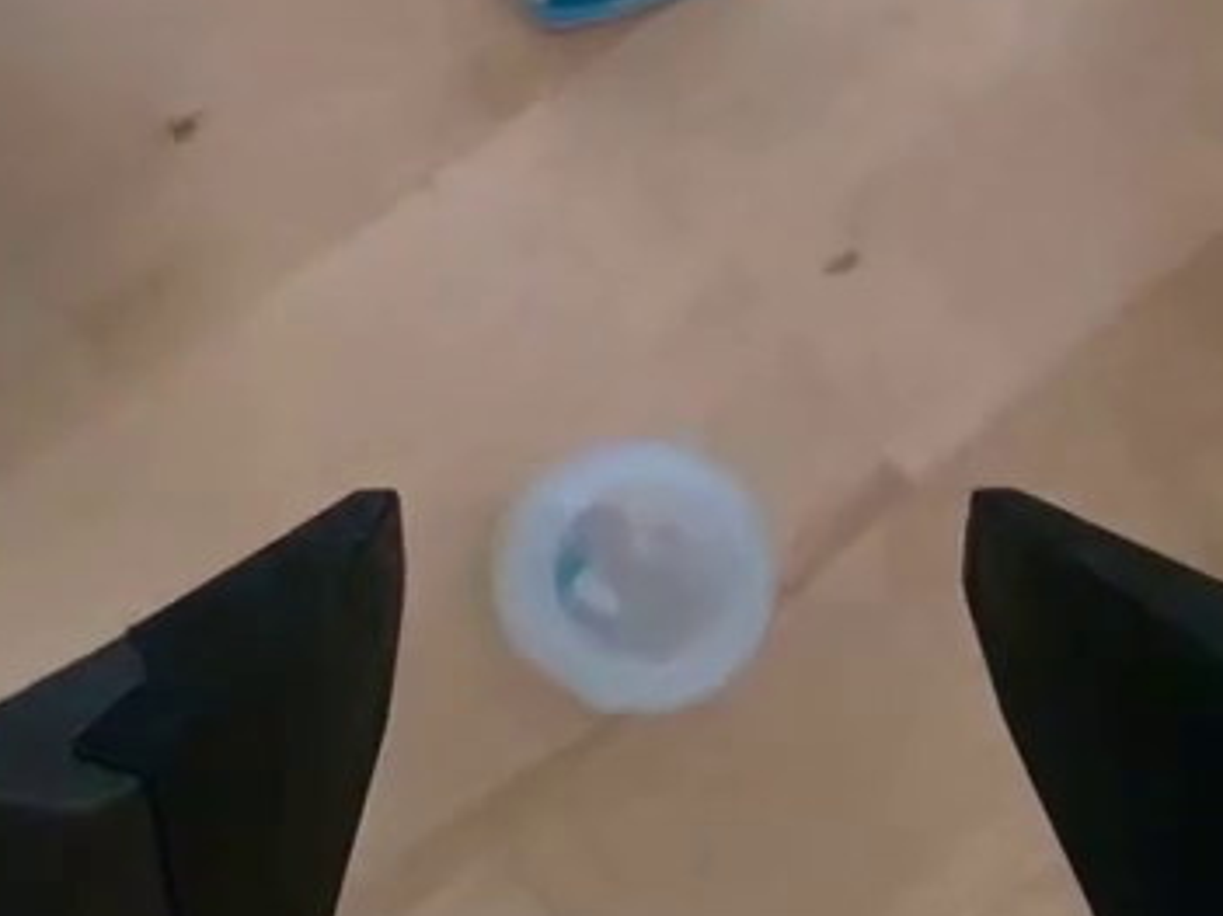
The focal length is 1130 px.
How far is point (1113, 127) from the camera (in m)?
0.21
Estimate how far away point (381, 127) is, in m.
0.20
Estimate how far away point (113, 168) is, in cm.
19.5
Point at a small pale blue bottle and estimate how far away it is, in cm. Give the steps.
Pixel: (635, 579)
Endpoints: (496, 578), (775, 578)
Apparent size = 775 - 496 = 279 px
Actual size ≈ 4.7 cm
Distance from the camera = focal length * actual size / apparent size = 1130 * 4.7 / 279 = 19.0 cm
